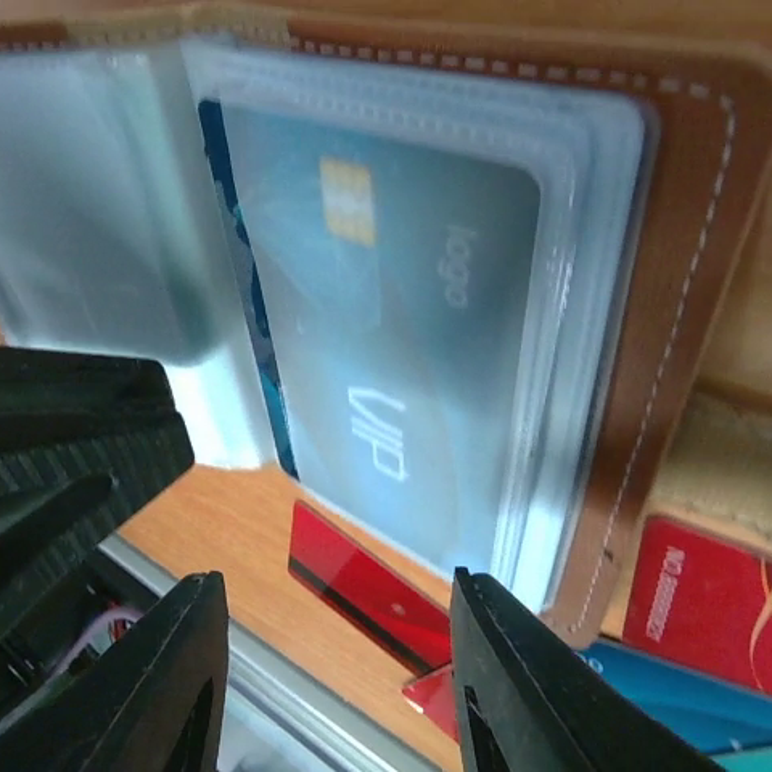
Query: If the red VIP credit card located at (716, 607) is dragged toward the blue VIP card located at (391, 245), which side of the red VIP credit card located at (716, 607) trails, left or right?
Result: right
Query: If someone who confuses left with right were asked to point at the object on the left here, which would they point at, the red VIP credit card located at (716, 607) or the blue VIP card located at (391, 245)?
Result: the red VIP credit card
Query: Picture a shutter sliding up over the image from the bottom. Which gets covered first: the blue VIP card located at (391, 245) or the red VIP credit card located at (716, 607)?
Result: the red VIP credit card
